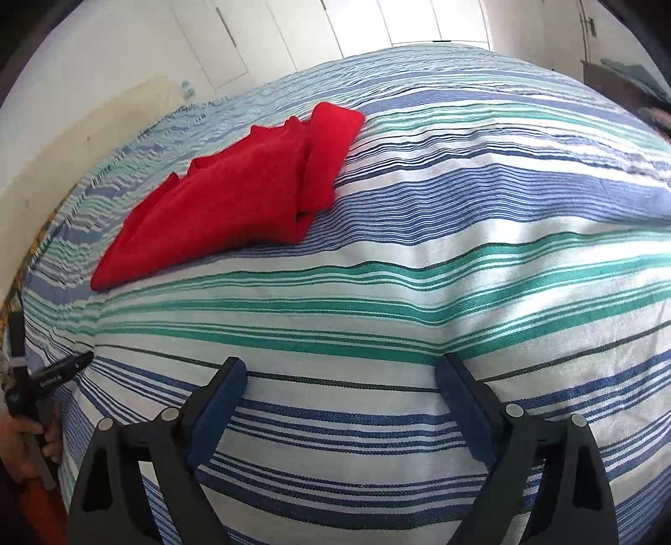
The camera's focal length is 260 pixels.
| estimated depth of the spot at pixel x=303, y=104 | 17 in. |
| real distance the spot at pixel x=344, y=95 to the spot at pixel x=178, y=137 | 36 in. |
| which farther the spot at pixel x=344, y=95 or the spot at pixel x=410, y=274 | The spot at pixel x=344, y=95. |
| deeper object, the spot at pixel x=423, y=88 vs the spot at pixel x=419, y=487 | The spot at pixel x=423, y=88. |
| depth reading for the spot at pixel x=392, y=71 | 17 in. |
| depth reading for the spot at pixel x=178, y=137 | 33 in. |
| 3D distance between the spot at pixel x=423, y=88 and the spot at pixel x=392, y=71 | 10 in. |
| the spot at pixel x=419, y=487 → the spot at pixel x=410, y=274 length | 3 in. |
